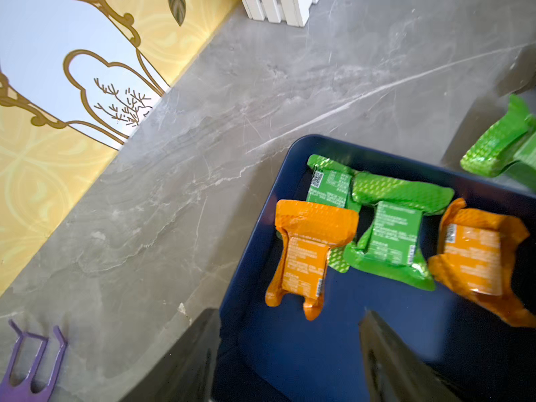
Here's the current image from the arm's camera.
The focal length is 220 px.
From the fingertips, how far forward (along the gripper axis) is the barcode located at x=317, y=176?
5.0 inches
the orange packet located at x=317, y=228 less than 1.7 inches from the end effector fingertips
no
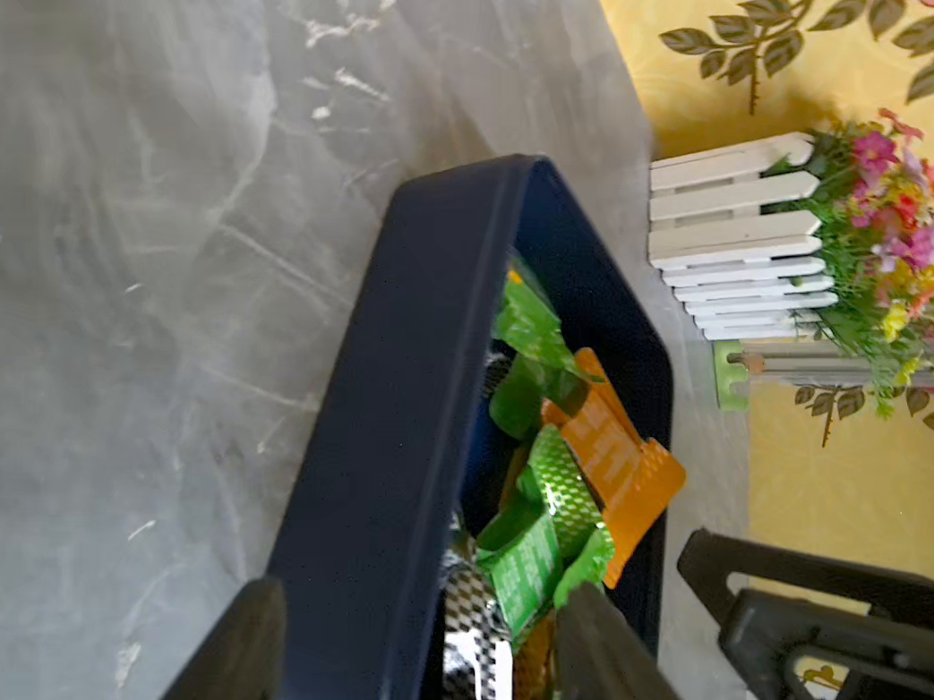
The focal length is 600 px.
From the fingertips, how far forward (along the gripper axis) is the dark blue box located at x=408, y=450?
2.9 inches
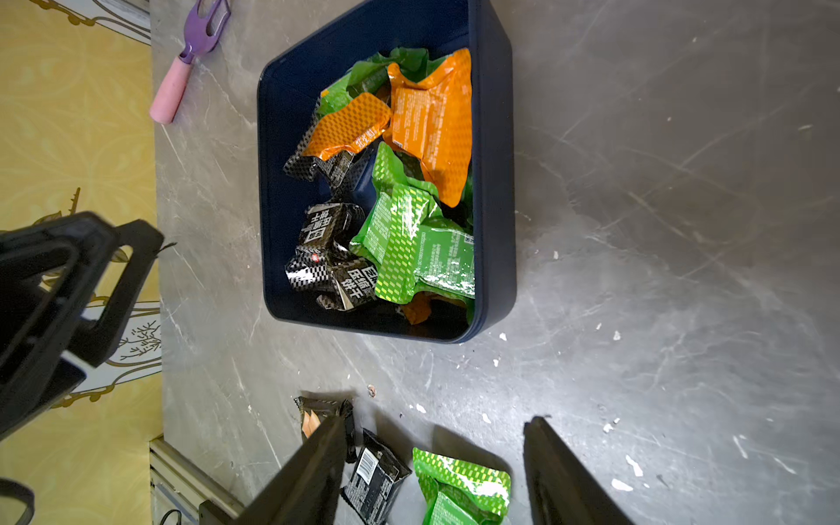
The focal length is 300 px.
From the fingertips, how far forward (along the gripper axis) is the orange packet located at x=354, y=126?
6.2 inches
